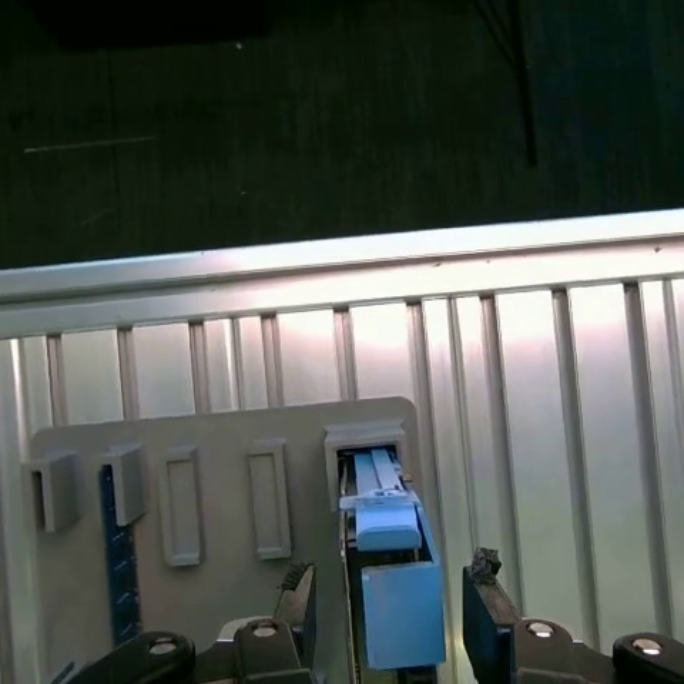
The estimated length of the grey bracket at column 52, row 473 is 3.8 centimeters.
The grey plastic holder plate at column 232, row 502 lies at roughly 29.5 centimeters from the camera.
